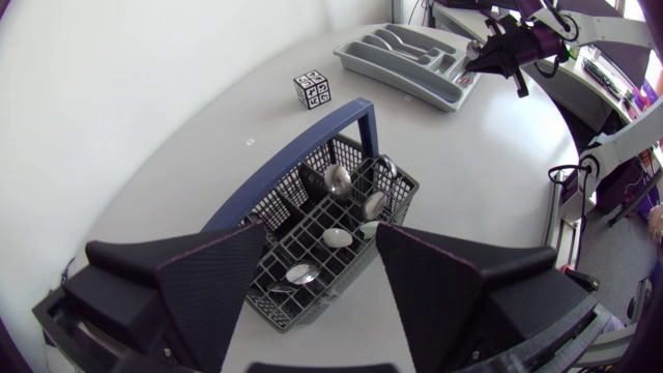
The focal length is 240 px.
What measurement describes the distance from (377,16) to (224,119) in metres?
1.046

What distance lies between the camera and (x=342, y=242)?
204 millimetres

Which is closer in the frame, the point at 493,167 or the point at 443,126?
the point at 493,167

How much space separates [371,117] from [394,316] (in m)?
0.262

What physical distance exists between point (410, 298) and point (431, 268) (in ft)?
0.065

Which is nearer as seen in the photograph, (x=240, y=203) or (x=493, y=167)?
(x=240, y=203)

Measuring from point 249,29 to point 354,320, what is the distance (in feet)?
2.611

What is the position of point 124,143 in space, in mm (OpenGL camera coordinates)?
(-551, 71, -484)

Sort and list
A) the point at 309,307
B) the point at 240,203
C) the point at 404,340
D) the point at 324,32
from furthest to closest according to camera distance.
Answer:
the point at 324,32
the point at 404,340
the point at 309,307
the point at 240,203

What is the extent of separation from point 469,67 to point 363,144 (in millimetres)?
269

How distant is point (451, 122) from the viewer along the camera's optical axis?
44.8 centimetres

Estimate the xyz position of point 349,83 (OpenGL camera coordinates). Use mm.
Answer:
(72, 221, -577)

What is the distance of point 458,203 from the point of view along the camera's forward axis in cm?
34.5

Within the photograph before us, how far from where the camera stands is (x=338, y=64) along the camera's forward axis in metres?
0.644

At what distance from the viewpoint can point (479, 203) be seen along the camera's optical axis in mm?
336

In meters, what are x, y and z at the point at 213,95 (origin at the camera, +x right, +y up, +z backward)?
(-0.341, 0.232, -0.664)

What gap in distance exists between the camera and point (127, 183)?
20.41 inches

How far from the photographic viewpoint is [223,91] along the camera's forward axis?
2.235ft

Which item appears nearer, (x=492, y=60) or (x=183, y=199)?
(x=492, y=60)

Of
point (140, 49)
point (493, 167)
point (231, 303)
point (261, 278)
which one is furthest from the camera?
point (140, 49)

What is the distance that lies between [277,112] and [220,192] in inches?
9.32

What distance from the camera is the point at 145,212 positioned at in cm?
44.2

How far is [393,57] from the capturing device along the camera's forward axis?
0.546m
